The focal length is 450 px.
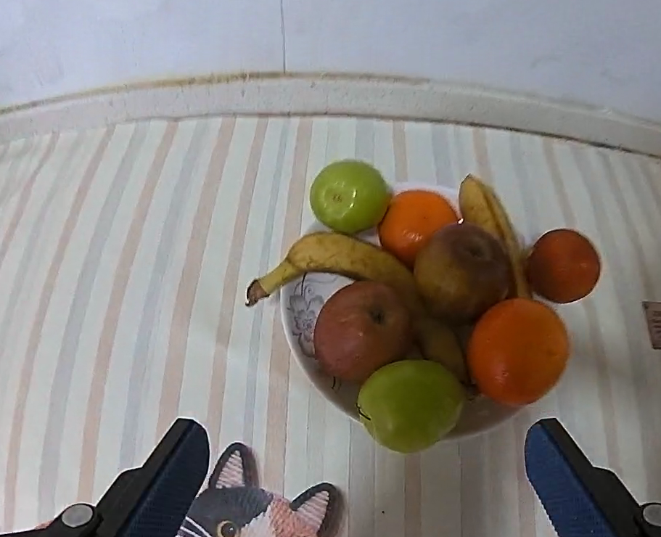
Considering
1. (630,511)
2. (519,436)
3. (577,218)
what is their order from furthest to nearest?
(577,218)
(519,436)
(630,511)

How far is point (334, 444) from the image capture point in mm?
283

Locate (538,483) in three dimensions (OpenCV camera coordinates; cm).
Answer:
(5.2, 5.4, 9.4)

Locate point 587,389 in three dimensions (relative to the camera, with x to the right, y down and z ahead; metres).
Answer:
(0.201, 0.093, 0.297)

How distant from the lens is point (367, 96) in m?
0.417

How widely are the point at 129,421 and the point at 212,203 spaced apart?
0.645 feet

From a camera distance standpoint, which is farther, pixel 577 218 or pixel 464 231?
pixel 577 218

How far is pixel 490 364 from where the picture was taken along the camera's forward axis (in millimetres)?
227

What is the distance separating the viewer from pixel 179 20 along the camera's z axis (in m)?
0.348

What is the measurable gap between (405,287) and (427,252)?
4.0 centimetres

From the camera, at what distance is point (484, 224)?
0.308m

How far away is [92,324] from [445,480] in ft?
0.972

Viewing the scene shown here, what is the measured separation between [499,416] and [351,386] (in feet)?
0.324

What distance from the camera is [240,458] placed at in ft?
0.909

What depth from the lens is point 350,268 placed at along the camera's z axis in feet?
0.993

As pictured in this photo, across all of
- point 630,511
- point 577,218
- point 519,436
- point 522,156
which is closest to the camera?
point 630,511

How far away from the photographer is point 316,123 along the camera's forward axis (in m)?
0.433

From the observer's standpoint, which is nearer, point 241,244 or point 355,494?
point 355,494

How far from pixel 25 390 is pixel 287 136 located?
1.100 ft

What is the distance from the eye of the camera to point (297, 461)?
27.6 centimetres

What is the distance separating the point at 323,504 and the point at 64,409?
8.30 inches

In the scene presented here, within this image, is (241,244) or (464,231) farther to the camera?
(241,244)

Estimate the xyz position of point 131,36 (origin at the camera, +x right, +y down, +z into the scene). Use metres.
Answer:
(-0.195, -0.225, 0.357)
